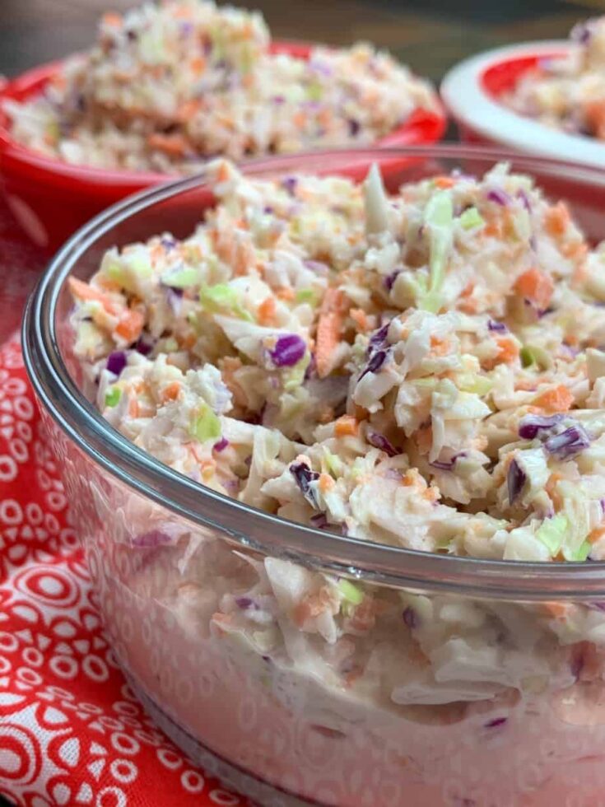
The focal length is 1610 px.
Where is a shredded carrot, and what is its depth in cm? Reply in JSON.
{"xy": [328, 330], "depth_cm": 36.8}
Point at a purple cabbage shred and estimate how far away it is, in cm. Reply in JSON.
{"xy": [568, 442], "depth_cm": 32.6}
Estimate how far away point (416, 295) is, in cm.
36.2
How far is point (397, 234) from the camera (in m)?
0.385
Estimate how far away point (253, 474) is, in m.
0.339
